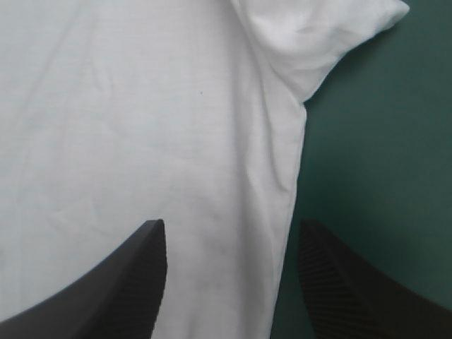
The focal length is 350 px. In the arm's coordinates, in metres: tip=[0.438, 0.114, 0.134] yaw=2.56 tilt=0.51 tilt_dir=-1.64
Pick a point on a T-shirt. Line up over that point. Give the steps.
T-shirt: at (146, 109)
Where the gripper would land: (255, 226)
Error right in the picture ≈ -0.062 m
Error up in the picture ≈ 0.060 m
Picture right, in the arm's axes = (cos(yaw), sin(yaw)) = (cos(2.56), sin(2.56)) = (-0.836, 0.549)
Picture up, in the arm's axes = (-sin(yaw), cos(yaw)) = (-0.549, -0.836)
Move = error right × picture right + error up × picture up = -0.062 × (-0.836, 0.549) + 0.060 × (-0.549, -0.836) = (0.019, -0.084) m
Goal = tip + move = (0.438, 0.114) + (0.019, -0.084) = (0.457, 0.030) m
Distance to move = √(0.019² + (-0.084)²) = 0.086 m
Already lined up (within 0.02 m)? 0.086 ≥ 0.02, so no
